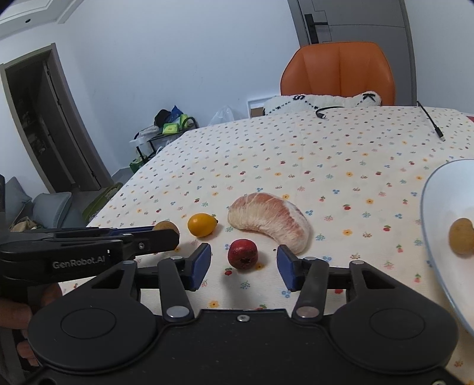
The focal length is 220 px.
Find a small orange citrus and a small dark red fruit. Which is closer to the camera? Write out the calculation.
Small orange citrus: at (202, 224), depth ~ 20.7 cm
Small dark red fruit: at (242, 254), depth ~ 16.1 cm
Depths: 16.1 < 20.7
Answer: small dark red fruit
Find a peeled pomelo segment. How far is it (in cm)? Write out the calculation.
Location: (271, 218)
Edge pixels: (265, 235), (281, 198)
Size in the image = sqrt((281 - 265)**2 + (235 - 198)**2) = 40 px
Real size ~ 3.6 cm
Distance from the camera = focal length * real size / size in the image = 220 * 3.6 / 40 = 19.8 cm
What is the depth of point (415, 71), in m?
1.054
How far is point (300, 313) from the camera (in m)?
0.056
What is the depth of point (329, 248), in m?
0.164
